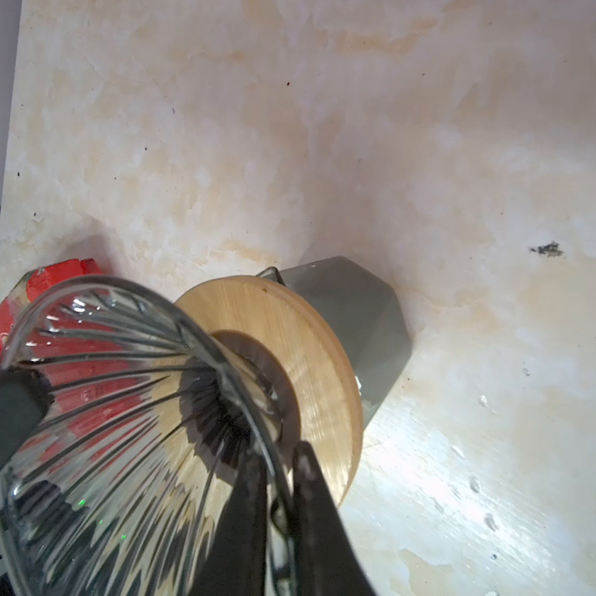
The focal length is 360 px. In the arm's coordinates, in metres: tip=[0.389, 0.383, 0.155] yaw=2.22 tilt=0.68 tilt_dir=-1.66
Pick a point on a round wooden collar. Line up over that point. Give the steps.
Round wooden collar: pixel (248, 305)
Where the gripper would land: (327, 409)
Error right in the image ≈ -0.034 m
Error up in the image ≈ 0.032 m
Image right, in the arm's axes = (cos(yaw), sin(yaw)) = (cos(2.22), sin(2.22)) = (-0.605, 0.797)
Image up, in the arm's axes = (-sin(yaw), cos(yaw)) = (-0.797, -0.605)
Move = error right × image right + error up × image up = -0.034 × (-0.605, 0.797) + 0.032 × (-0.797, -0.605) = (-0.005, -0.046) m
Goal = tip + move = (0.389, 0.383) + (-0.005, -0.046) = (0.384, 0.337) m
Distance to move = √((-0.005)² + (-0.046)²) = 0.046 m
Lined up already (within 0.02 m)? 0.046 ≥ 0.02, so no
